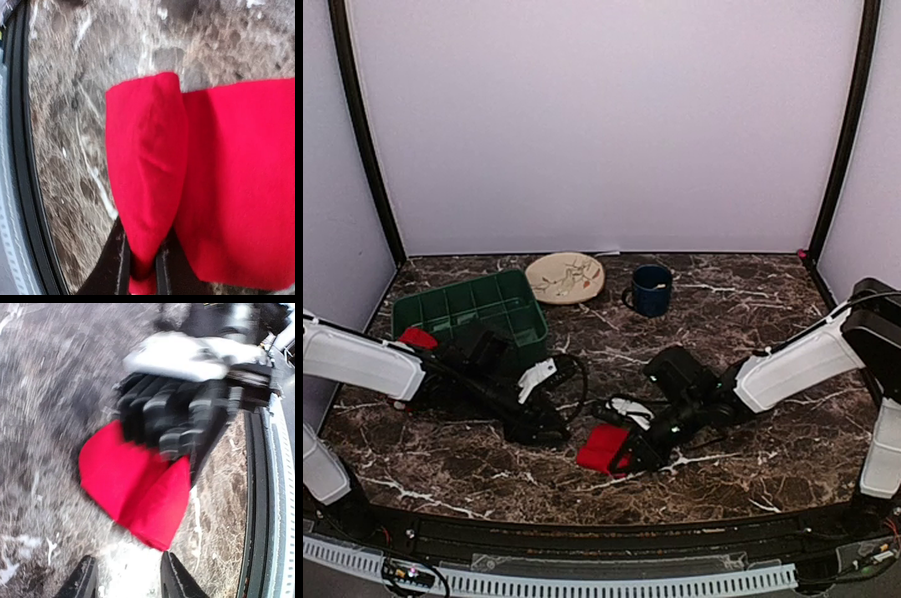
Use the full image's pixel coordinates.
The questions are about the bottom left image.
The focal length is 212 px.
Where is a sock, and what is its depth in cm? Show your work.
Location: (136, 487)
Opposite edges: (79, 455), (185, 510)
Apparent span = sqrt((185 - 79)**2 + (510 - 455)**2) = 119 px
True span ~ 8.7 cm
Depth = focal length * true span / apparent span = 212 * 8.7 / 119 = 15.5 cm
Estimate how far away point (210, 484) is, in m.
0.194
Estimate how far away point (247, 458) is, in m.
0.231
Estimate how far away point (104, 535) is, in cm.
14.3
